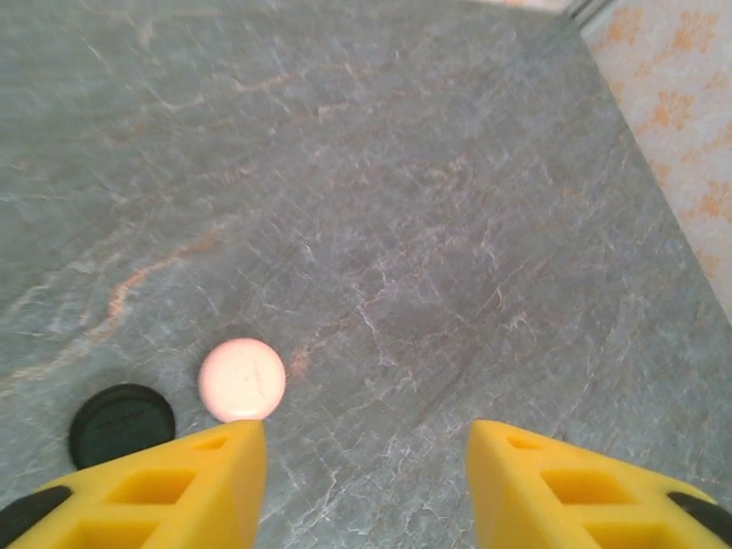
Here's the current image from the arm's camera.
Of the spot at pixel (654, 448) and the black disc @ (121, 423), the lower depth value goes to the black disc @ (121, 423).
Of the spot at pixel (583, 471) and the spot at pixel (424, 138), the one with the larger depth is the spot at pixel (424, 138).
The picture puts the pink disc @ (241, 379) at a depth of 25.6 cm.
By my estimate, the spot at pixel (605, 394) is 41.5 cm from the camera.
Looking through the camera, the spot at pixel (146, 172) is about 29.0 cm away.
The estimated depth of the spot at pixel (94, 36) from the camera is 30.4 cm.
